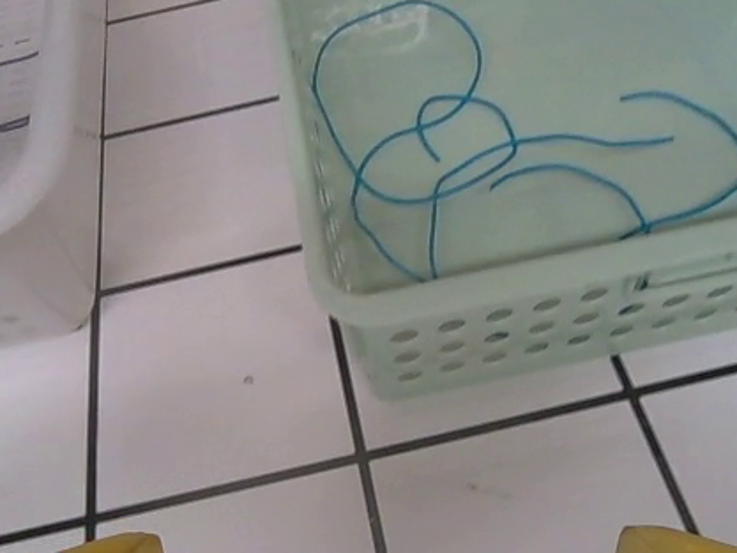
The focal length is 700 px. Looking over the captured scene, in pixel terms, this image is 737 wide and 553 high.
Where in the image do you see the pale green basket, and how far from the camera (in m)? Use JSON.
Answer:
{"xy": [605, 311], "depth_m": 0.222}

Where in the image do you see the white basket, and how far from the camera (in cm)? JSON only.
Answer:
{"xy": [4, 258], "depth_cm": 22.4}

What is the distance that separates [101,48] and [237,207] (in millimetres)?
143

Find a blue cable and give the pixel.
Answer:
(481,161)

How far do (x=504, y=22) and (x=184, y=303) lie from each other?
0.732 ft

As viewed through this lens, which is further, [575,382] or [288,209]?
[288,209]

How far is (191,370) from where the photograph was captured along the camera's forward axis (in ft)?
0.908

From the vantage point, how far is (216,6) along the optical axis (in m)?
0.418

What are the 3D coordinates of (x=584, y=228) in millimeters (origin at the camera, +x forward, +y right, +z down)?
(291, 90, -20)

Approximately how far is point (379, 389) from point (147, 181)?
168mm

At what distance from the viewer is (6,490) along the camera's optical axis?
0.839ft

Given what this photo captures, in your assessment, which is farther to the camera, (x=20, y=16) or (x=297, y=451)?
(x=20, y=16)

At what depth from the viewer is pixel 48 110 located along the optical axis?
0.213 metres

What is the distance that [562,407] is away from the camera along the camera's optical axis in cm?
25.0

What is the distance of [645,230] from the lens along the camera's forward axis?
0.940ft

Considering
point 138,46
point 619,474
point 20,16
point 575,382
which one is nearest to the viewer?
point 619,474

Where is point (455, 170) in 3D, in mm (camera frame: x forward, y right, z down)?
(317, 39, -47)

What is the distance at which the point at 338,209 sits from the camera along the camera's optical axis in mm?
311

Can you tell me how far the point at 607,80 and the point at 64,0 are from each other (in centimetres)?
24.0

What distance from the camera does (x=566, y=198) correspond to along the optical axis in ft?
0.989
